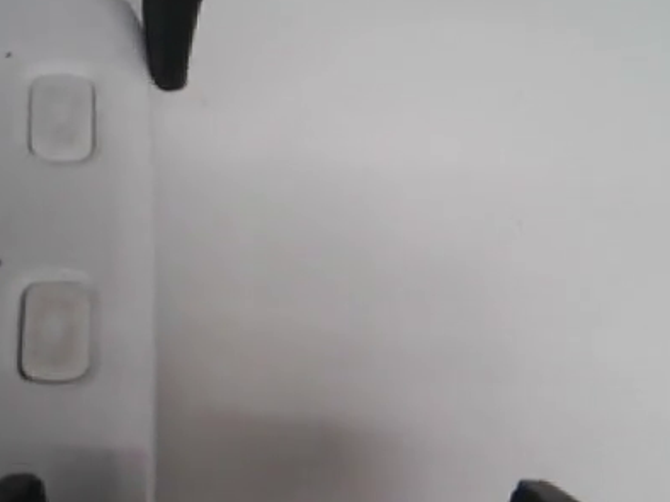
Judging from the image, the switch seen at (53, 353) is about 0.017 m long.
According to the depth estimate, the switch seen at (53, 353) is 0.133 m from the camera.
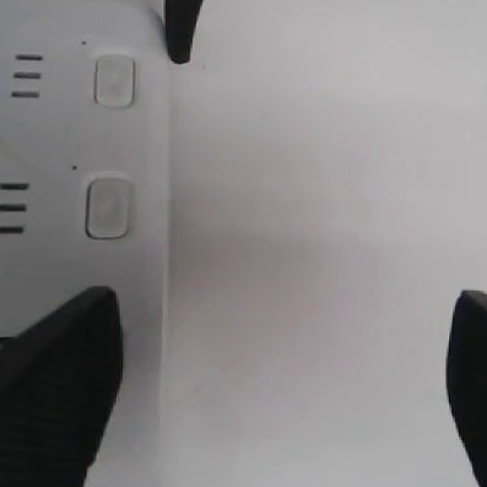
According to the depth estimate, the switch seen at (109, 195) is 0.171 m from the camera.
